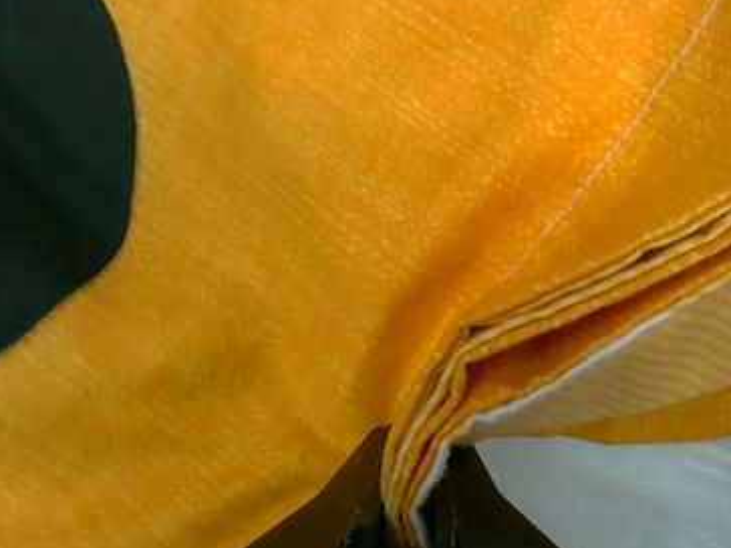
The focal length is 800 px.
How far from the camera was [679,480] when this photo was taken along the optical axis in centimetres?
14.5

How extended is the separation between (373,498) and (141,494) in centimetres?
6.7

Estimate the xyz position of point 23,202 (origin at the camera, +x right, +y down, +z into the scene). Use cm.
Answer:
(-6.7, -1.4, 16.7)

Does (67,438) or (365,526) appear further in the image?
(67,438)

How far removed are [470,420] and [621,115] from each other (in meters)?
0.06

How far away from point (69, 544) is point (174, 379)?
41 mm

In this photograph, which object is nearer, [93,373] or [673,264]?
[673,264]

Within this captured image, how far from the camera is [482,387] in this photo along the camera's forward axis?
0.403 feet

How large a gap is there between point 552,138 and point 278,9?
56 mm

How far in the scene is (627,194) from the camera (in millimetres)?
129

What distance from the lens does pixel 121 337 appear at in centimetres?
15.8

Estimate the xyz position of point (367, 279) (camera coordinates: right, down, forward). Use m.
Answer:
(0.001, 0.001, 0.142)

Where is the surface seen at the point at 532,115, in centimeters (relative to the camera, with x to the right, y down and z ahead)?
(2.9, -2.7, 13.8)

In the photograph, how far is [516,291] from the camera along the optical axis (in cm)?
12.8

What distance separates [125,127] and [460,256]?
0.230 ft

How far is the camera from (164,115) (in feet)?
0.52

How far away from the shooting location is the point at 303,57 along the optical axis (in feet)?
0.49

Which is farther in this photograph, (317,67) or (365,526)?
(317,67)

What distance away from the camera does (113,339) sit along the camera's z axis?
0.16 meters

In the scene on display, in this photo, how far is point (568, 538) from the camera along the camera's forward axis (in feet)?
0.49
